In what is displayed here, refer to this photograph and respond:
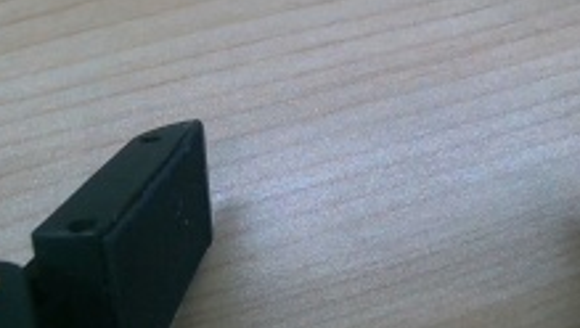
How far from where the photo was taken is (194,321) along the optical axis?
0.105m

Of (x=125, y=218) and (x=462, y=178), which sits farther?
(x=462, y=178)

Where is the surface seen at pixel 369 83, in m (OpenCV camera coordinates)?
(0.017, -0.017, 0.121)

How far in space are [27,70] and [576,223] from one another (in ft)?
0.385

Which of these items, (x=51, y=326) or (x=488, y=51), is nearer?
(x=51, y=326)

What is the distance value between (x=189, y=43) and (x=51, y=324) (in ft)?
0.250

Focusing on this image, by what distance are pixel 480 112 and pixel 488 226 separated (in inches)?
0.97

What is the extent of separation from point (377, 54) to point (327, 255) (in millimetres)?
46

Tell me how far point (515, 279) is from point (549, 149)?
28mm

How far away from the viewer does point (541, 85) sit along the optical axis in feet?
0.385

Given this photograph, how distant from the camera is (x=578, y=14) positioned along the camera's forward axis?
0.124 m

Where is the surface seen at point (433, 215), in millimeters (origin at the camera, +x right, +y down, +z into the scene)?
(28, 10, 109)

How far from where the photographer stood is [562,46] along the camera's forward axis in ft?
0.396

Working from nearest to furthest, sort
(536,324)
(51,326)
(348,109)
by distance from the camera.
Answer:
(51,326) → (536,324) → (348,109)

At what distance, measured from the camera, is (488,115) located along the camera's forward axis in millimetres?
116

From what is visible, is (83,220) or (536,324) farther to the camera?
(536,324)

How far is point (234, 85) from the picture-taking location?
0.124 meters

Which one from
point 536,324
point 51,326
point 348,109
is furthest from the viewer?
point 348,109

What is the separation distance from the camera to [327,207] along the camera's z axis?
11.1 cm

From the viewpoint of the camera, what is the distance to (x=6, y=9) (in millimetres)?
137

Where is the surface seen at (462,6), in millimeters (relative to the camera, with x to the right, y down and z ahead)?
(40, -36, 127)

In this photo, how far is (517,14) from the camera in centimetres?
12.5
